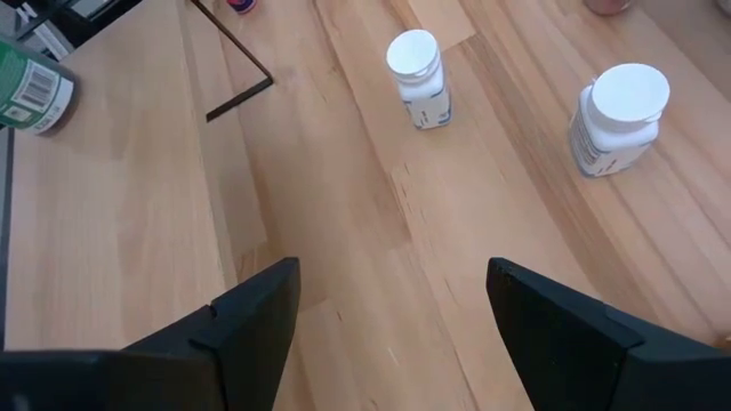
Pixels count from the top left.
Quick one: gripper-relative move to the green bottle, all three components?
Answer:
left by 27 cm, then up by 4 cm, then forward by 21 cm
